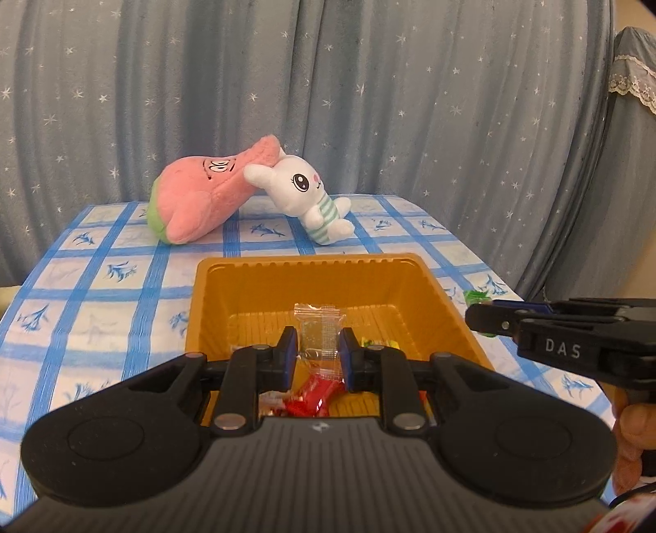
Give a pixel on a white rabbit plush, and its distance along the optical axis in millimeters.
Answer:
(308, 197), 447 millimeters

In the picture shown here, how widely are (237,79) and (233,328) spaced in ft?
1.634

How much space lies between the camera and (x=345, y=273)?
1.182 ft

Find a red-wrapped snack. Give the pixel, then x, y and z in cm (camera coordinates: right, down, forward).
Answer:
(312, 400), at (-0.7, 12.1, 24.3)

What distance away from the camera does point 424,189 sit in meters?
0.840

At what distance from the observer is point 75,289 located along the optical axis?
332 mm

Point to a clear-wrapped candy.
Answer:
(318, 328)

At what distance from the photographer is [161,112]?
1.792 feet

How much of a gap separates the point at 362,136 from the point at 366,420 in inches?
28.45

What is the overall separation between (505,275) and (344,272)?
3.423 ft

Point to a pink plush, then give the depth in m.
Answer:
(205, 197), 0.416 m

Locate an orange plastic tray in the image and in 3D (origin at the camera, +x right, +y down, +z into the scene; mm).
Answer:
(312, 279), at (-10, 23, 354)

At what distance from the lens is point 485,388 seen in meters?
0.074

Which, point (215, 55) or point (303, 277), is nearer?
point (303, 277)

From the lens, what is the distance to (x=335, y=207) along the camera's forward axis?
0.521m

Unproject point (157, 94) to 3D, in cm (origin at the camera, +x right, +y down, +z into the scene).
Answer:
(-34.7, -35.0, 51.5)

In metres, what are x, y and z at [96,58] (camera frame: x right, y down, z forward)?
(-0.472, -0.425, 0.405)

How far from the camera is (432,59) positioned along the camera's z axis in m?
0.626

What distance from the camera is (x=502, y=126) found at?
0.816 m

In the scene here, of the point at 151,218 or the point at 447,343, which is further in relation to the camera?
the point at 151,218

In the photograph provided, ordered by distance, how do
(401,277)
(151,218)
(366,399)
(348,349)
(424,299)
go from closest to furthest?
(348,349), (366,399), (424,299), (401,277), (151,218)

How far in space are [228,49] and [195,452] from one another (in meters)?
0.730
